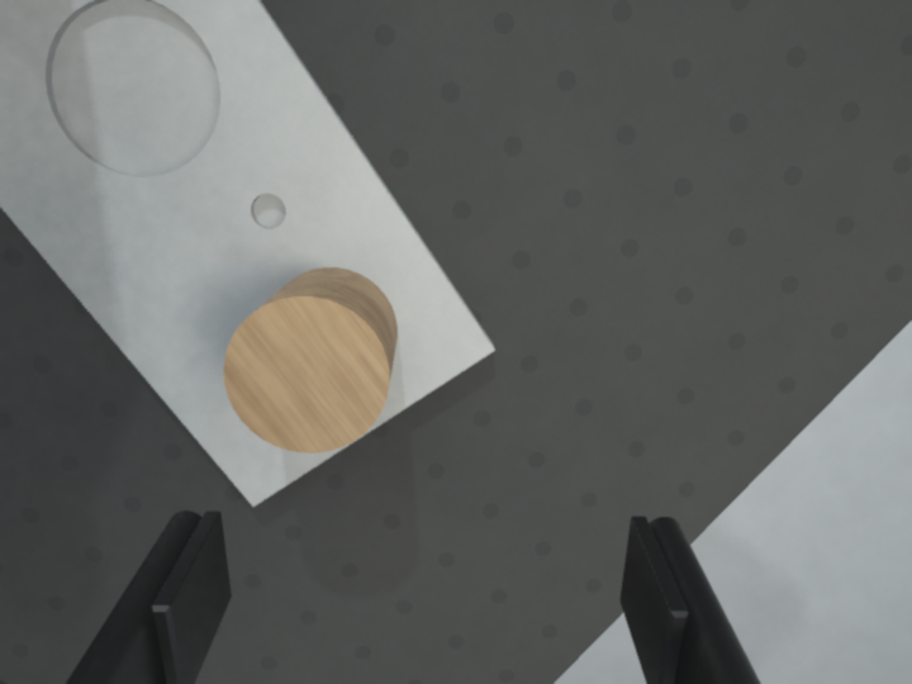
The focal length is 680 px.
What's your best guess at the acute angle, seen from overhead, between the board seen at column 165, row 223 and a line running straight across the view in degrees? 56
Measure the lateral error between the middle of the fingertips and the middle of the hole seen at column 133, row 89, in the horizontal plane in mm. 111
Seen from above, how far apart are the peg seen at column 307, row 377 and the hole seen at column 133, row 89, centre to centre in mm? 86
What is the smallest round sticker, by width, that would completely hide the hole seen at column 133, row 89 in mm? 47
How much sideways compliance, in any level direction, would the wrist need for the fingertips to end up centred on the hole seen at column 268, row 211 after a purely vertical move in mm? 63
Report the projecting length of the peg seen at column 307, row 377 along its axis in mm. 46
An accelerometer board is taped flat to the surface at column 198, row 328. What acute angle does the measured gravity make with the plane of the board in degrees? 90
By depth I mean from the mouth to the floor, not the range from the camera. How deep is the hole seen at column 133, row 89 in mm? 3
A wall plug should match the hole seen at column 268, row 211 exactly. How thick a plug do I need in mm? 10
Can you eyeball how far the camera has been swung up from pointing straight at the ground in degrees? 15
